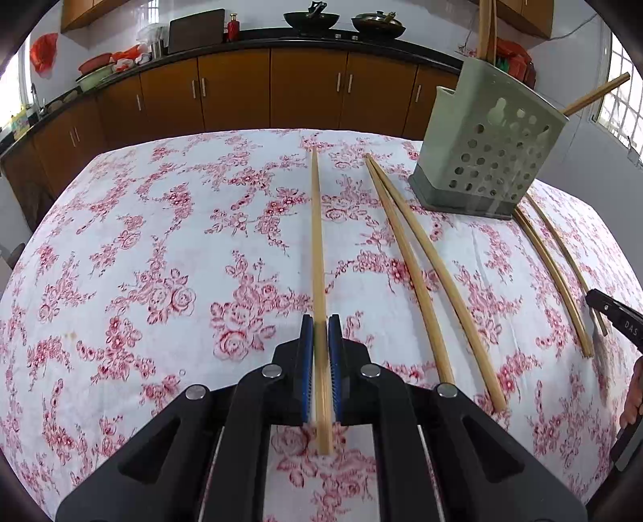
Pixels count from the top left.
Measured in 3D, the distance from the bench seen at (160, 240) to the green utensil holder seen at (486, 160) is 274 mm.
Measured in 3D, the distance from the spot at (153, 169) to the spot at (163, 323) is 202 mm.
Measured in 3D, the distance from the spot at (170, 320) to the spot at (188, 306) is 14 mm.
Measured in 3D, the distance from the spot at (192, 275) to the spot at (235, 61) is 1287 mm.
Of the green utensil holder seen at (486, 160) and the spot at (170, 320), the more distant from the viewpoint is the green utensil holder seen at (486, 160).
